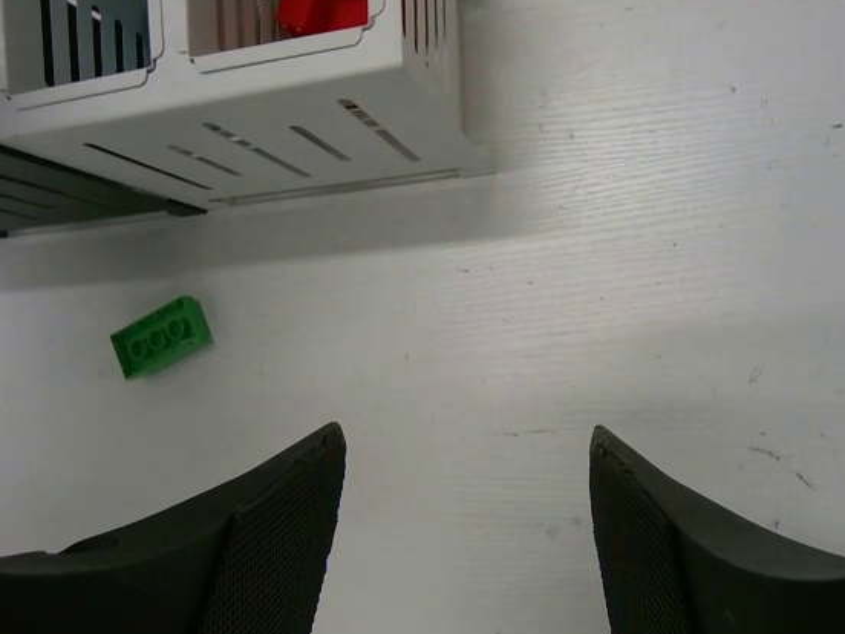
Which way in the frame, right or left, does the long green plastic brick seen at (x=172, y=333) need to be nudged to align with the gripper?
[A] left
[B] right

B

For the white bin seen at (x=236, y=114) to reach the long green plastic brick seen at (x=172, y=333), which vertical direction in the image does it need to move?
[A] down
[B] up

A

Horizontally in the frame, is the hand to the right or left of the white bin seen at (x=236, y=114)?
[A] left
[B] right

B

